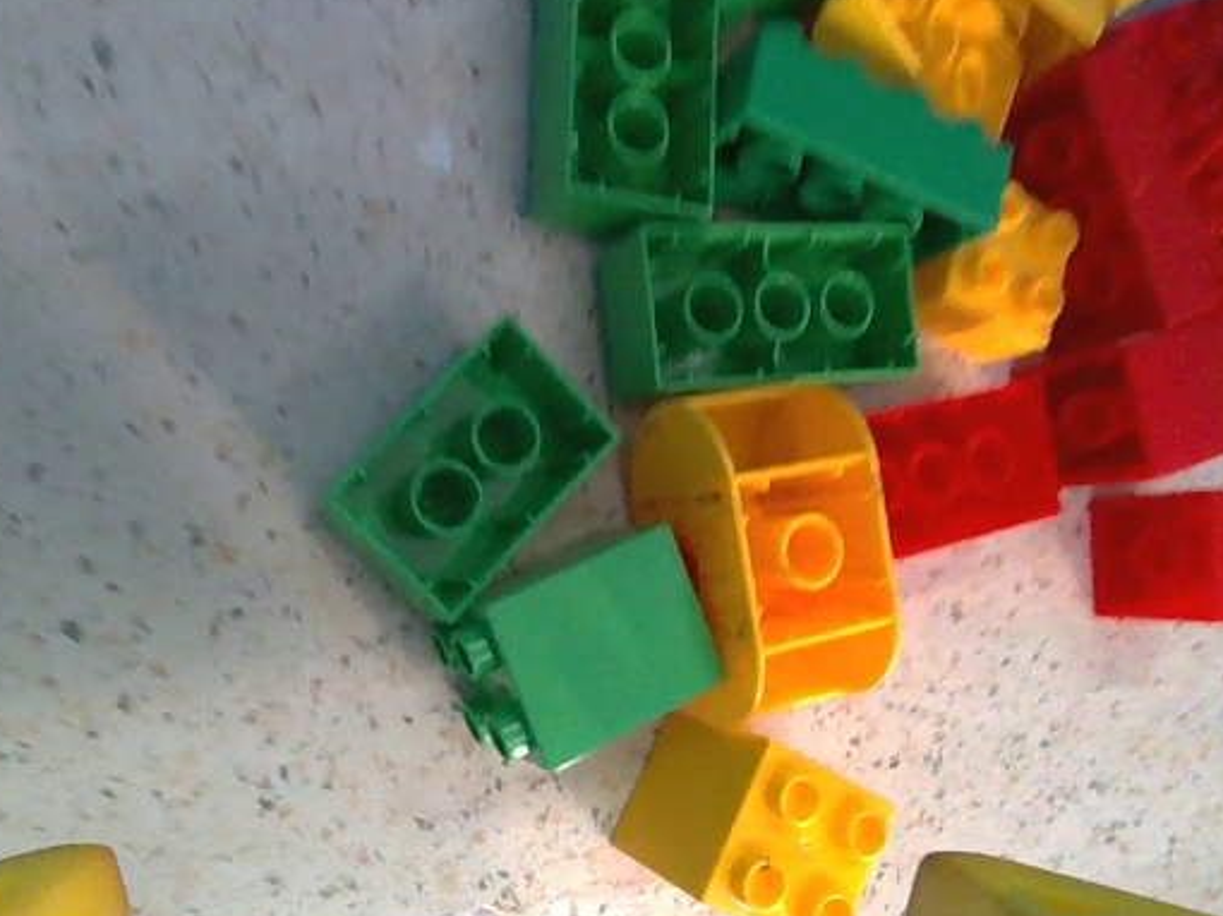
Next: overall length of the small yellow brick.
0.048 meters

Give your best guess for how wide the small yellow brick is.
0.031 meters

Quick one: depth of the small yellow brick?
0.166 meters

